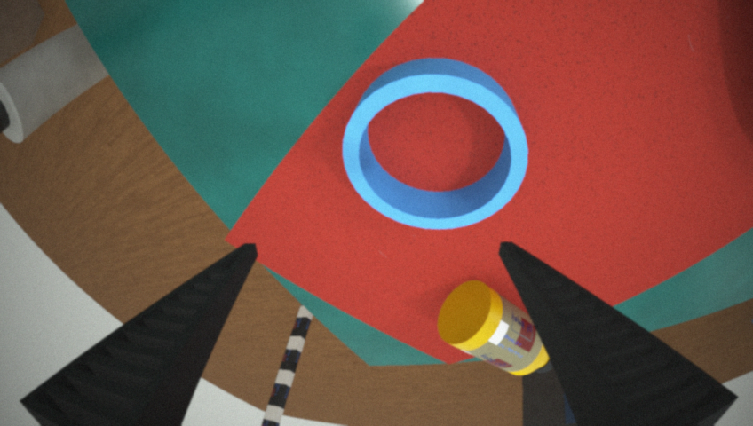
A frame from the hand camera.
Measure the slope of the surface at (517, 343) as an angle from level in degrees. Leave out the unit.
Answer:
47
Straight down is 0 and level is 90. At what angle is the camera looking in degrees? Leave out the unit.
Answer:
45
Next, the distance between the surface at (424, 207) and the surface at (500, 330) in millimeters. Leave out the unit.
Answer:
115
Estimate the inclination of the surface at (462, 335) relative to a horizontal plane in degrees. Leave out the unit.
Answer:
90
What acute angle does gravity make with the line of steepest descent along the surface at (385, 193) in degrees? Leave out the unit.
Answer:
0
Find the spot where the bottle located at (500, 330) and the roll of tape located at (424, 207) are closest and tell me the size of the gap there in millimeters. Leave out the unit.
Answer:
76
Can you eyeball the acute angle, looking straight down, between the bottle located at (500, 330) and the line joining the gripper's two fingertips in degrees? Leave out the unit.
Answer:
39
